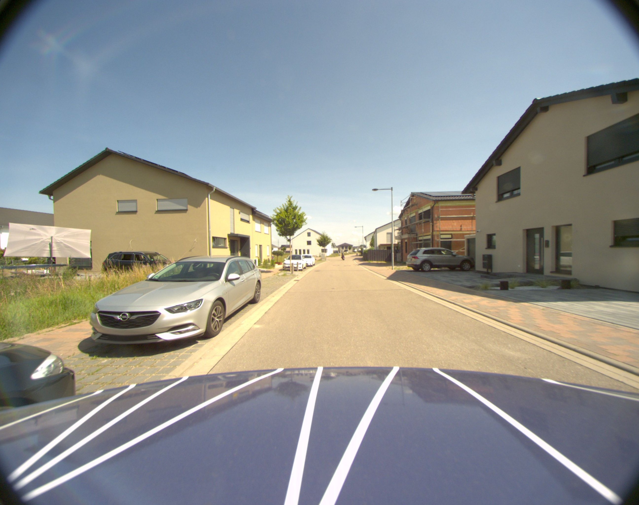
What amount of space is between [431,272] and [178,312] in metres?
15.8

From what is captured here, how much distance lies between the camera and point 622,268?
7.07 m

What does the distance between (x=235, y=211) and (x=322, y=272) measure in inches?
373

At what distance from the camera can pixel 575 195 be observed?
8430mm

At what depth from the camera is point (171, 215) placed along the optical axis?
15.7 meters

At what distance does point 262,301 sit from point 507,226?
42.0ft

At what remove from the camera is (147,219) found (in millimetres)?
15815

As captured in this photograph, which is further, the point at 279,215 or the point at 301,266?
the point at 301,266

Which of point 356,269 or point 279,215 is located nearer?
point 279,215

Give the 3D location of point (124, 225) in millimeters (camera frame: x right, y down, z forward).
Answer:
(-13938, -2111, 15945)

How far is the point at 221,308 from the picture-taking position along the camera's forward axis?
4466 millimetres

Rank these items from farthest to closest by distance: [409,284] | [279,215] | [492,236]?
[279,215] → [492,236] → [409,284]

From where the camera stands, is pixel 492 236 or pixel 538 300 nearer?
pixel 538 300

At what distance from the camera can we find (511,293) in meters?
7.94

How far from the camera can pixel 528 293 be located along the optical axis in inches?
298

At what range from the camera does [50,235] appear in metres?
13.8

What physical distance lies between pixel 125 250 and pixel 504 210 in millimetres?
24098

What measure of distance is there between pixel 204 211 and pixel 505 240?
1833cm

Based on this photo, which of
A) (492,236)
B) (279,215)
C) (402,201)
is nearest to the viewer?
(492,236)

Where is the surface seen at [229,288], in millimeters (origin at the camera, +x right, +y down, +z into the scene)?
(-1972, 733, 4851)

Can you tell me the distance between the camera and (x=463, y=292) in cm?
819

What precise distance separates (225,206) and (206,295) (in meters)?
15.7

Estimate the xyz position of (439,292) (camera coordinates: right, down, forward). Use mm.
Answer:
(4500, 1405, 8529)
